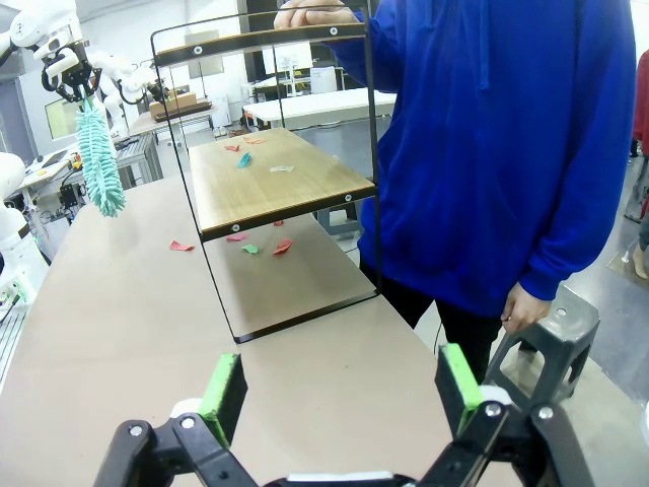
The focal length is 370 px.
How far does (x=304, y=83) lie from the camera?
18.682 feet

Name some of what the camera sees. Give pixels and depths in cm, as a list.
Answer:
- shelf (275, 178): 46.1 cm
- stool (553, 336): 90.1 cm

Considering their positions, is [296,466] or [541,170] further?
[541,170]

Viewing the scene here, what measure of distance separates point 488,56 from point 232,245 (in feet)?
1.692

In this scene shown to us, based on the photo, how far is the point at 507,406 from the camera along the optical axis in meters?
0.093

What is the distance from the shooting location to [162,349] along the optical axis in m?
0.439

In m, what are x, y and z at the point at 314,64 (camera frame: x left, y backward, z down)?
(0.172, -5.518, -3.107)

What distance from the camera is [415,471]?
0.914ft

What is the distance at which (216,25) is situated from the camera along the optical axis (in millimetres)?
5123

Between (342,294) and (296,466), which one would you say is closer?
(296,466)

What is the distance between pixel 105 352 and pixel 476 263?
548 millimetres

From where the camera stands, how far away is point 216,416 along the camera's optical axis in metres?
0.100

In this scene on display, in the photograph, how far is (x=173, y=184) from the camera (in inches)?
38.97

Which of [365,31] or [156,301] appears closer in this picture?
[365,31]

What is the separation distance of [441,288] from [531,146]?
281 mm

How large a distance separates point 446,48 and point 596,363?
54.13 inches

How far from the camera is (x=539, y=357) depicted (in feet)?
3.924

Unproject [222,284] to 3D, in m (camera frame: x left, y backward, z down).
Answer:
(0.160, -0.553, 0.051)
